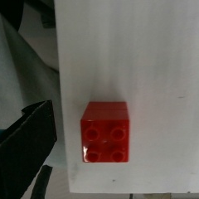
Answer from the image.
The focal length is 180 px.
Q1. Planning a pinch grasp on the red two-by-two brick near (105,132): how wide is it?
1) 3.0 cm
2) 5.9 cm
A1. 1

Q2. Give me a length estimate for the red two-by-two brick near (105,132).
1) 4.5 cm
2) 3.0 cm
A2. 1

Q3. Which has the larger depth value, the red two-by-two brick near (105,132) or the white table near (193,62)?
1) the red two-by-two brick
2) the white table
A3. 2

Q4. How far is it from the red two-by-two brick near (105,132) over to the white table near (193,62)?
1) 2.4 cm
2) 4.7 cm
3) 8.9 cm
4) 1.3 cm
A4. 3

